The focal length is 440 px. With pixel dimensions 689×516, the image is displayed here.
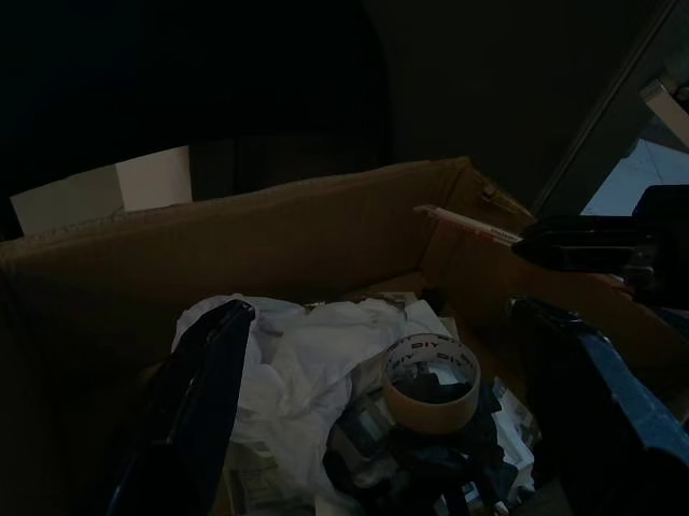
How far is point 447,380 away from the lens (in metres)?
0.353

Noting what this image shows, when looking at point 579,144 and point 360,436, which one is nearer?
point 360,436

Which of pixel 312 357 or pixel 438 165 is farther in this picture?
pixel 438 165

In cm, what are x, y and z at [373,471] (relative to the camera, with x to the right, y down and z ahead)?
(1.8, 16.1, 32.6)

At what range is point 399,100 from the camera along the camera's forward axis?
573mm

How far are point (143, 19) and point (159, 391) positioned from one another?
0.410 meters

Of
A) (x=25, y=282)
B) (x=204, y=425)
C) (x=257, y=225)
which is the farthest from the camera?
(x=257, y=225)

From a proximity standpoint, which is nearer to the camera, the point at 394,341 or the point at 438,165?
the point at 394,341

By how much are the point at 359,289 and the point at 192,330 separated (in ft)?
1.447

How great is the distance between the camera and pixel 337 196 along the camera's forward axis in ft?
1.317

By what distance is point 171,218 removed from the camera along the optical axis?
0.321m

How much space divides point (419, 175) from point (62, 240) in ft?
1.031

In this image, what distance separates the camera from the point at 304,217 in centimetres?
39.3

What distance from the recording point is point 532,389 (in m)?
0.093

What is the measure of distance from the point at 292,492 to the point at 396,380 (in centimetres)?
11.4

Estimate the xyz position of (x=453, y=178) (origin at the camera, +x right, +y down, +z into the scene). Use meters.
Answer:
(0.115, -0.083, 0.486)

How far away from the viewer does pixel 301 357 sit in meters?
0.329

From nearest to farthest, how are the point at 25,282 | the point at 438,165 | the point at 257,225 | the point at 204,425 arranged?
the point at 204,425, the point at 25,282, the point at 257,225, the point at 438,165

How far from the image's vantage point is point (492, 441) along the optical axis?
13.41 inches

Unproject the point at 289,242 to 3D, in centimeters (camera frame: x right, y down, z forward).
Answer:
(-5.4, -1.1, 40.1)

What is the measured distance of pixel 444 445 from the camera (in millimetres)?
327

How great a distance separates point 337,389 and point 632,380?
0.275m

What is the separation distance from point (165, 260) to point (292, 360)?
0.123 m
